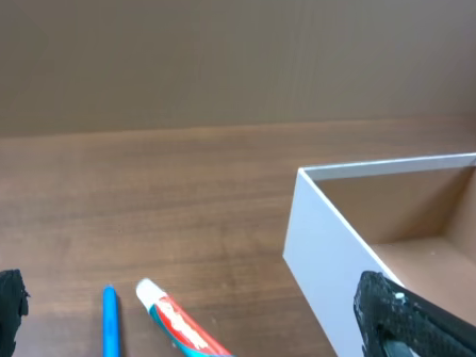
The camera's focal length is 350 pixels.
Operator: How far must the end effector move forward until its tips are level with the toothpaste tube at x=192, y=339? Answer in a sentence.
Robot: Measured along the approach axis, the fingertips are short of the toothpaste tube at x=192, y=339 by 0.098m.
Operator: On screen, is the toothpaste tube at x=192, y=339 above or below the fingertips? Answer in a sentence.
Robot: The toothpaste tube at x=192, y=339 appears below the fingertips in the image.
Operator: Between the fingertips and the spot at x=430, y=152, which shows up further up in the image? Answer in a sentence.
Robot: The spot at x=430, y=152 is further up in the image.
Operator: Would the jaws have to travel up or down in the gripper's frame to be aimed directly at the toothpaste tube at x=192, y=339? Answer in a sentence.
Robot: In the gripper's own frame, pointing straight at the toothpaste tube at x=192, y=339 requires the gripper to move down.
